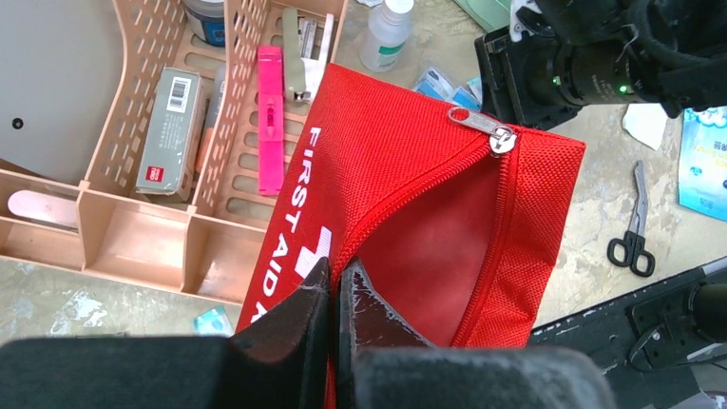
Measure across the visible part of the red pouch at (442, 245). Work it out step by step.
Actual size ≈ 12.4 cm
Endpoints: (280, 194), (547, 278)
Size in pixels = √((547 − 280)² + (278 − 194)²) = 280 px
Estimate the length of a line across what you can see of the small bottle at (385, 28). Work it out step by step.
Actual size ≈ 4.3 cm
Endpoints: (368, 24), (409, 34)
Size in pixels = √((409 − 368)² + (34 − 24)²) = 42 px
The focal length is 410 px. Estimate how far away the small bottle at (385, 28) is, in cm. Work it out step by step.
Depth = focal length × actual size ÷ size in pixels = 410 × 4.3 ÷ 42 = 42.0 cm
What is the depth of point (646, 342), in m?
0.453
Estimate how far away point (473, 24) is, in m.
0.513
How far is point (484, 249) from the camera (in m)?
0.175
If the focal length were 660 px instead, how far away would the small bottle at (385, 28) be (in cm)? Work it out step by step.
Depth = focal length × actual size ÷ size in pixels = 660 × 4.3 ÷ 42 = 67.6 cm
